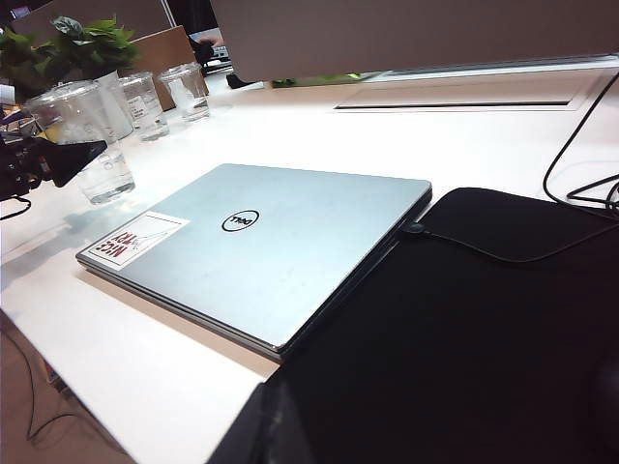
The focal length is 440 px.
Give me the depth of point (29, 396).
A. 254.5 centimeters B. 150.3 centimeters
B.
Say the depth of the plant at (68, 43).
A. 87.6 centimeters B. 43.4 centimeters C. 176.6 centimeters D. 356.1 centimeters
A.
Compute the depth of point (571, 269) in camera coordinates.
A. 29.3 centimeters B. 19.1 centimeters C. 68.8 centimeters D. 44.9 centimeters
A.
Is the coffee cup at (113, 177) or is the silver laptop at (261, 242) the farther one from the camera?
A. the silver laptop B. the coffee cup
B.
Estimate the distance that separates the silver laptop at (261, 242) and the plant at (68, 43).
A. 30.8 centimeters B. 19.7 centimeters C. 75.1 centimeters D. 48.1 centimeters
C.
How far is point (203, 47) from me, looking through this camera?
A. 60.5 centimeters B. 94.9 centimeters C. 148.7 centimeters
C.
